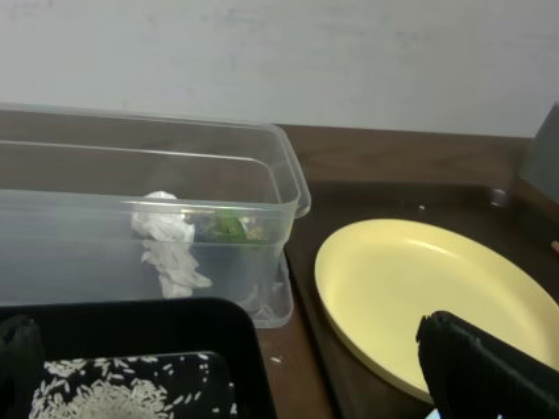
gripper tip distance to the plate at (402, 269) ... 12.3 inches
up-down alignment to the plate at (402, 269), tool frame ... down: 6.1 inches
